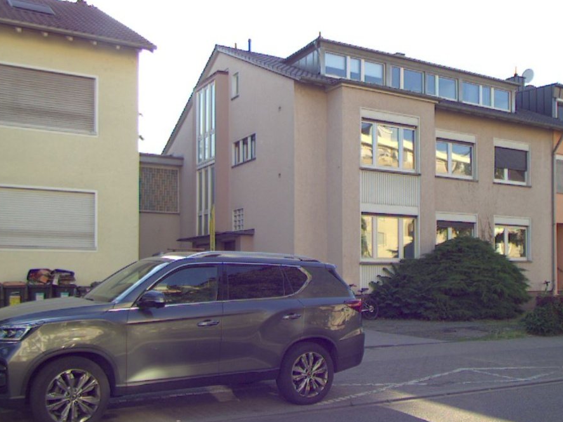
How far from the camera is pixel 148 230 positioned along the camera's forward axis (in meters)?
30.1

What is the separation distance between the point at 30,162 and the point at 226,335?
12025 mm

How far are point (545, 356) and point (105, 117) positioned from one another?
13172 millimetres

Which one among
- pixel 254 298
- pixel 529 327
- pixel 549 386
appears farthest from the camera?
pixel 529 327

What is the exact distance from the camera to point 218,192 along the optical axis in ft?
84.1

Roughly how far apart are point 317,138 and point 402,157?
398 centimetres

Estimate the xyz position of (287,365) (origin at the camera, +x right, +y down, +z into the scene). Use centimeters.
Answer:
(7, 181, 751)

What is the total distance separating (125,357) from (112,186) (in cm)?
1232

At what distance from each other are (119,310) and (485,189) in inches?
858

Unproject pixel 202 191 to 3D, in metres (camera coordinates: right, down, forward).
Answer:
(-3.39, -0.75, 27.14)

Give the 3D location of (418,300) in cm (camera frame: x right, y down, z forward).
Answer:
(451, 283, 2028)

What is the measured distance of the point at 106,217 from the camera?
1803 centimetres

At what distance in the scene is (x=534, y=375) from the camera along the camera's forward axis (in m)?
9.38

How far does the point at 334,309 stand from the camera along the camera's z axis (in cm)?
784

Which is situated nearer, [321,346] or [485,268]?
[321,346]

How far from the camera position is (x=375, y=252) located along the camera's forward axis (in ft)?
81.9

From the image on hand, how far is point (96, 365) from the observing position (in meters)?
6.48

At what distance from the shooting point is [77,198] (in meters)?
17.8

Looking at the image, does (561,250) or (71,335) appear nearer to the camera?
(71,335)

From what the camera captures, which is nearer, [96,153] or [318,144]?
[96,153]

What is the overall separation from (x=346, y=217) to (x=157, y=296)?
14851 mm

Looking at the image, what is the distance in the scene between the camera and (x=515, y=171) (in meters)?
29.0

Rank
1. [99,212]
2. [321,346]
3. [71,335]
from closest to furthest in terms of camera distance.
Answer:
1. [71,335]
2. [321,346]
3. [99,212]
